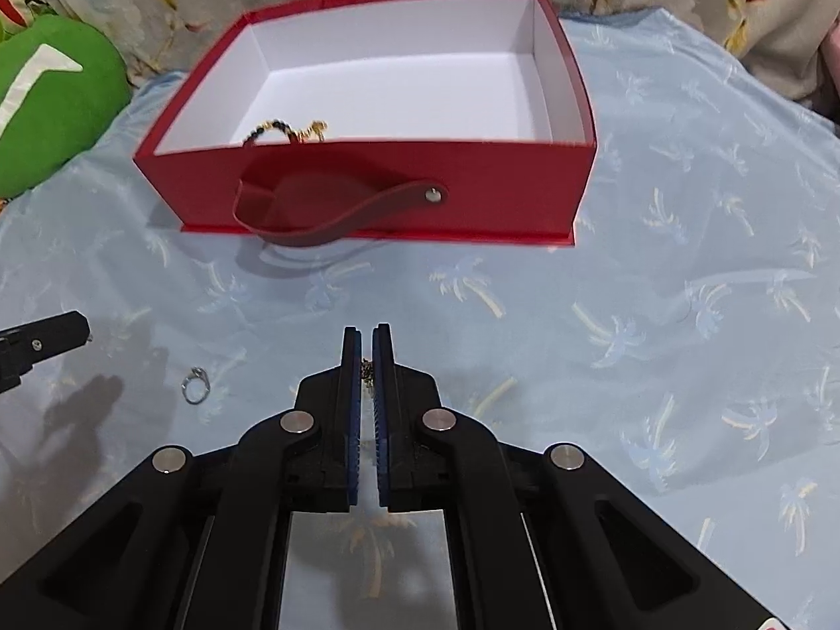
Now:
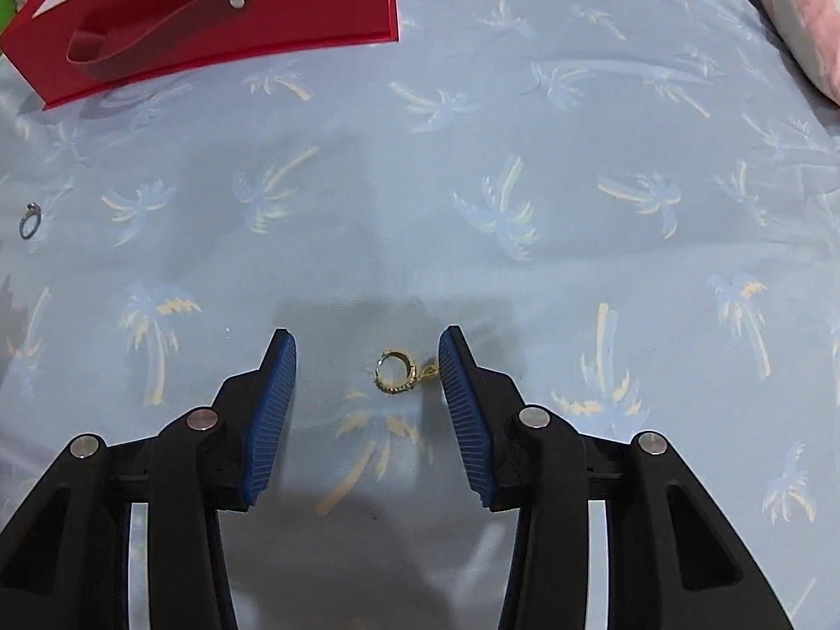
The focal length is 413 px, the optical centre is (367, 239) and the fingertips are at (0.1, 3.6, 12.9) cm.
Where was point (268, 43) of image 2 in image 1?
[451, 230]
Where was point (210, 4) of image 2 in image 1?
[405, 195]
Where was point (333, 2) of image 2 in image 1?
[526, 208]
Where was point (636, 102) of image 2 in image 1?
[759, 318]
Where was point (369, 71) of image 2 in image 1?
[551, 284]
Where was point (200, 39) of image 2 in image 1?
[384, 219]
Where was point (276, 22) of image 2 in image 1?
[464, 215]
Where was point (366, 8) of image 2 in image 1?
[554, 214]
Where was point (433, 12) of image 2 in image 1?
[598, 203]
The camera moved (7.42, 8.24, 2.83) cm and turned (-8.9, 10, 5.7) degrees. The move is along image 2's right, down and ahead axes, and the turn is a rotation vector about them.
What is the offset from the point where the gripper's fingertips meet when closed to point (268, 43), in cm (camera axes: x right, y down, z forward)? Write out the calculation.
Same point in image 1: (451, 230)
Lens distortion: too large to triangulate
Estimated depth ≈ 25.8 cm
Right of the camera ≈ -6.9 cm
Down from the camera ≈ -13.7 cm
Offset = (right, down, depth) - fingertips = (-6.9, -13.7, 25.8) - (0.1, 3.6, 12.9) = (-7.0, -17.3, 12.9) cm
Between the fingers? no
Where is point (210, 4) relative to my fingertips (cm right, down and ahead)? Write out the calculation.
Same point in image 1: (405, 195)
Lens distortion: too large to triangulate
Estimated depth ≈ 21.7 cm
Right of the camera ≈ -10.0 cm
Down from the camera ≈ -14.9 cm
Offset = (right, down, depth) - fingertips = (-10.0, -14.9, 21.7) - (0.1, 3.6, 12.9) = (-10.1, -18.5, 8.8) cm
Between the fingers? no
